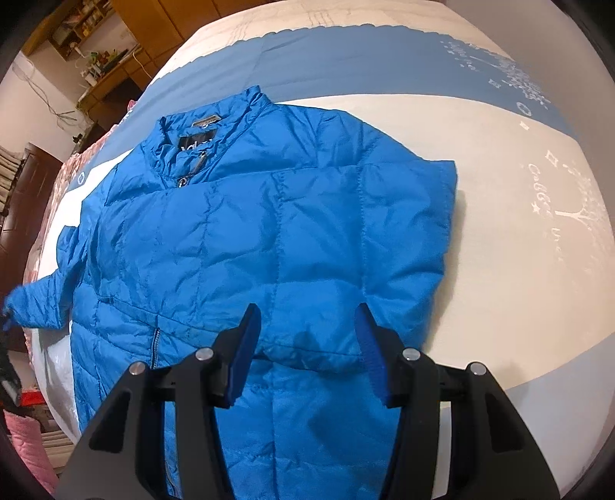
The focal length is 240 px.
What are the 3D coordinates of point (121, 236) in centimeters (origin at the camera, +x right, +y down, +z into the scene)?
(-22.2, -2.0, 21.7)

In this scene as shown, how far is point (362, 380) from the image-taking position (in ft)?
0.478

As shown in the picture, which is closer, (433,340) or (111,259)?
(433,340)

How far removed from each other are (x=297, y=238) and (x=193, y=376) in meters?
0.132

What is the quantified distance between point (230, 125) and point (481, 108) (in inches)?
13.12

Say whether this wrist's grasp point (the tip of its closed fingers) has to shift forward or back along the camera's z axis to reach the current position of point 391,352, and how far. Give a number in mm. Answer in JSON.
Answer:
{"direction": "back", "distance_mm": 50}

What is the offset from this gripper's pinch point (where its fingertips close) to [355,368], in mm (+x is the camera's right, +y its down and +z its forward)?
(32, 43, 18)

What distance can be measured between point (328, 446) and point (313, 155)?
0.245m

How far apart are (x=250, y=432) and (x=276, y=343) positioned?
3.18 inches

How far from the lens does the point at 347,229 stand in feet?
0.575

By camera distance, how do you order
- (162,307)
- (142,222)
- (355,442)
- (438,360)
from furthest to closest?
(142,222) > (162,307) > (438,360) > (355,442)

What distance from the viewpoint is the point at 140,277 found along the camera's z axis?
0.647 ft

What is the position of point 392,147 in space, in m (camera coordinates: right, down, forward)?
(0.078, -0.096, 0.191)

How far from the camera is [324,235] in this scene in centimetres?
17.8

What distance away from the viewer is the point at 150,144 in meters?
0.257

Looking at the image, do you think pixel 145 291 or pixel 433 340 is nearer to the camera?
pixel 433 340

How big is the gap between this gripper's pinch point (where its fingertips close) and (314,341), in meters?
0.036

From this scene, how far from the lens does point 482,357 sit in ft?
0.481

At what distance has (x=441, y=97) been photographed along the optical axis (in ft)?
0.729

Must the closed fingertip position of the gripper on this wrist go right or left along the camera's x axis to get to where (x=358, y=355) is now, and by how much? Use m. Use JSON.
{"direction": "right", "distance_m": 0.034}

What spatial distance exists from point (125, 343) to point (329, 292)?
0.224m

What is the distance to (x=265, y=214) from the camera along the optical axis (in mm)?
190

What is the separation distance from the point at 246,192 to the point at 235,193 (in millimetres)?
12

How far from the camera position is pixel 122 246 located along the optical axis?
214 millimetres

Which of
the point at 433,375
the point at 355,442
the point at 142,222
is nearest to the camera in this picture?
the point at 433,375

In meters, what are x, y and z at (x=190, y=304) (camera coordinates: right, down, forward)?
(-0.098, 0.043, 0.178)

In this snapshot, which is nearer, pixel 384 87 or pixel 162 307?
pixel 162 307
